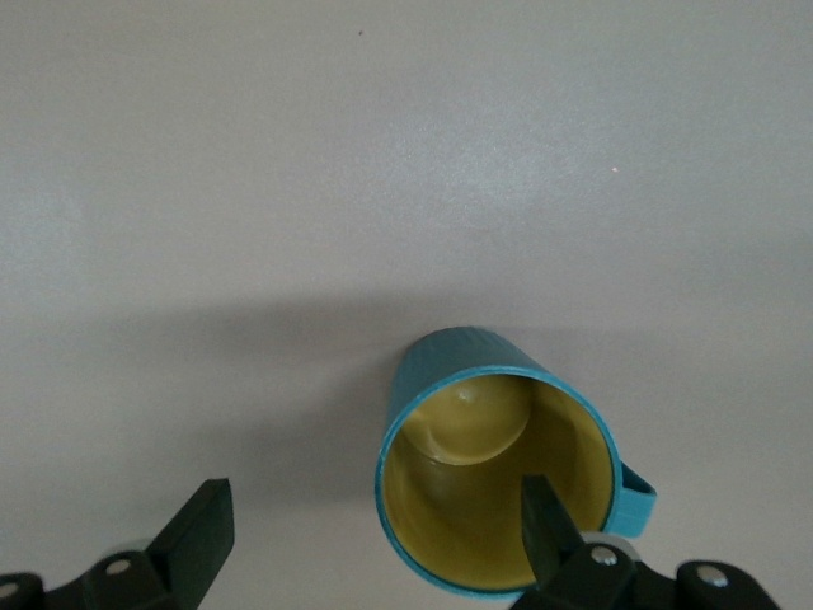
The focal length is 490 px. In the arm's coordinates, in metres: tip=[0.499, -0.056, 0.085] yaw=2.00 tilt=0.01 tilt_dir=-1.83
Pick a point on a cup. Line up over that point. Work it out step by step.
Cup: pixel (478, 418)
Where the gripper would land: (377, 486)
Error right in the image ≈ 0.046 m
Error up in the image ≈ -0.008 m, after correcting for the viewing angle (in raw pixels, the point is above the landing spot)
Image right, in the arm's axes = (cos(yaw), sin(yaw)) = (cos(2.00), sin(2.00)) = (-0.416, 0.909)
Image up, in the arm's axes = (-sin(yaw), cos(yaw)) = (-0.909, -0.416)
Move = error right · image right + error up · image up = 0.046 · (-0.416, 0.909) + (-0.008) · (-0.909, -0.416) = (-0.012, 0.045) m
Goal = tip + move = (0.499, -0.056) + (-0.012, 0.045) = (0.487, -0.011) m
Length of the move = √((-0.012)² + 0.045²) = 0.047 m
Lined up before moving (within 0.02 m)? 0.047 ≥ 0.02, so no
